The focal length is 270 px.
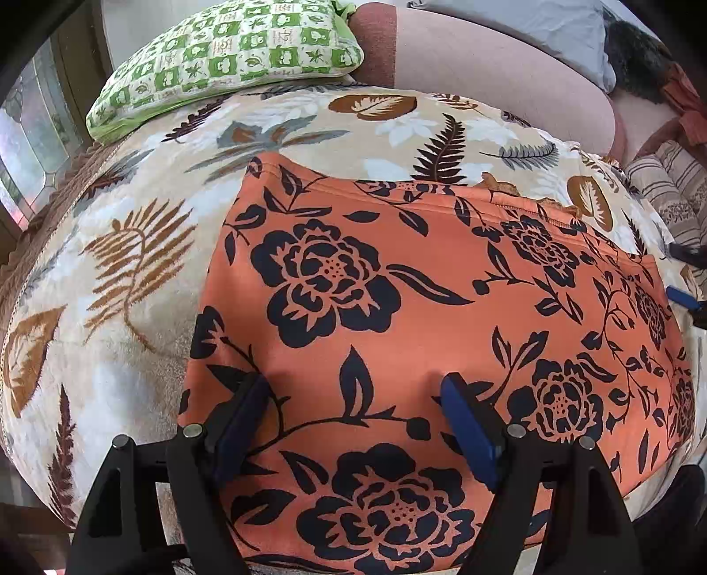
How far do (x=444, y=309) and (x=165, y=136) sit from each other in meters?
0.447

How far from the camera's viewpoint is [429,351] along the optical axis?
0.412ft

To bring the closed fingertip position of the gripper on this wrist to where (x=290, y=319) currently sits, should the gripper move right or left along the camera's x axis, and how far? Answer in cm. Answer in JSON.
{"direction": "left", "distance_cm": 2.9}

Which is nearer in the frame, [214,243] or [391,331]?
[391,331]

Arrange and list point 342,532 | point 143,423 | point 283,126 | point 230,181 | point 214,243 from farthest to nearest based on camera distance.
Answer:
point 283,126
point 230,181
point 214,243
point 143,423
point 342,532

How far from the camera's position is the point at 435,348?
127 millimetres

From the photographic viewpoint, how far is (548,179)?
10.91 inches

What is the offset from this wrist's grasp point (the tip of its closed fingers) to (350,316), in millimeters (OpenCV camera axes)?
(-1, -28, 1)

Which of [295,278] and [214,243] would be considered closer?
[295,278]

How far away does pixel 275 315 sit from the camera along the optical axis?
0.416 ft

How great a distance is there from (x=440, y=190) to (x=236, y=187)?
177mm

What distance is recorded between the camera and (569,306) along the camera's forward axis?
0.480 ft

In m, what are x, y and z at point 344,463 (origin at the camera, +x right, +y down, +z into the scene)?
(-0.003, 0.066, 0.097)

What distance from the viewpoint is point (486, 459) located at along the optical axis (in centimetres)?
6.6

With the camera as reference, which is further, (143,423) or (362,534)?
(143,423)

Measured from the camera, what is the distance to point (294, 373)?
11.6 centimetres

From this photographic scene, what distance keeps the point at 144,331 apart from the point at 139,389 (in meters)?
0.037

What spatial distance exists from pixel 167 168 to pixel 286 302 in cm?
26.4

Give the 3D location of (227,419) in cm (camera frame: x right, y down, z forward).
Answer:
(-4.1, 3.9, 7.7)

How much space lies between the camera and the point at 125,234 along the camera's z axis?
183mm

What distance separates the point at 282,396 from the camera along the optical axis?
110 mm

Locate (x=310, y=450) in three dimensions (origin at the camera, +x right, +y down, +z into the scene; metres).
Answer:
(-0.017, 0.061, 0.099)

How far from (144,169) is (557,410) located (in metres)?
0.462

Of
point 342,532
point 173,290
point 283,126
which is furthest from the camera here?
point 283,126

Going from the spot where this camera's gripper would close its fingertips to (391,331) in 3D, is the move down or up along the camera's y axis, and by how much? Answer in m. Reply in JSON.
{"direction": "up", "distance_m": 0.021}

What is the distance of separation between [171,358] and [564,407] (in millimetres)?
224

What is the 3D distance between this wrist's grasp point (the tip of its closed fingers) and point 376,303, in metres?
0.037
